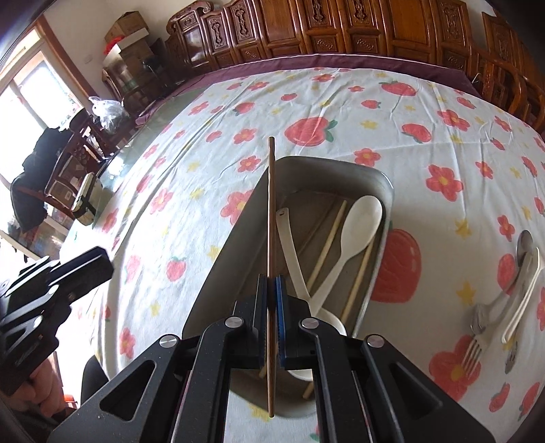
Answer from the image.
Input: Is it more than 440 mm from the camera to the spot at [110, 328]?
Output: No
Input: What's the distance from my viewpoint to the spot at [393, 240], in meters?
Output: About 0.18 m.
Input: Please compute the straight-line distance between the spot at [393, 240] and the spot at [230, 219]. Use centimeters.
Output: Just about 19 cm.
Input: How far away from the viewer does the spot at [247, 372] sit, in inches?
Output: Roughly 6 in.
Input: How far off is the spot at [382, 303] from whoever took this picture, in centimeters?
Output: Depth: 16 cm.
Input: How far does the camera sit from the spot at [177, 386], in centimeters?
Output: About 5 cm.
